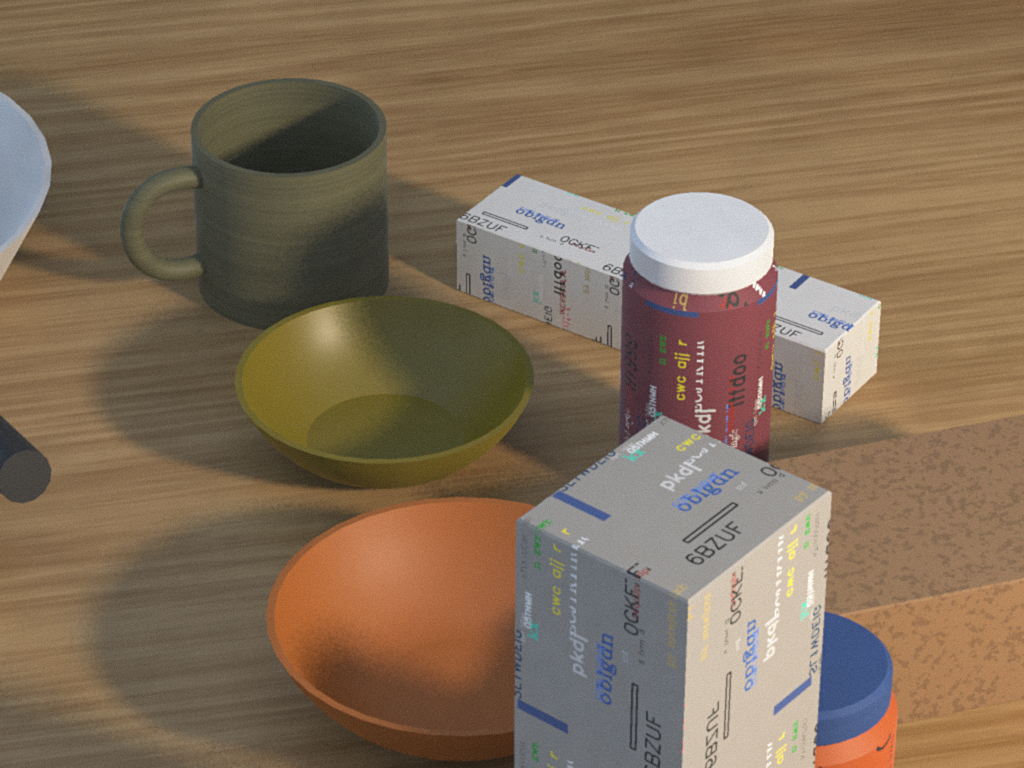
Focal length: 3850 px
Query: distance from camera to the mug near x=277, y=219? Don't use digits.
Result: One hundred sixty-four centimetres
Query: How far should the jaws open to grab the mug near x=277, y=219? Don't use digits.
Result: Eleven centimetres
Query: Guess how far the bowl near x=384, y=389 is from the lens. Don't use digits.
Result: One hundred sixty-three centimetres
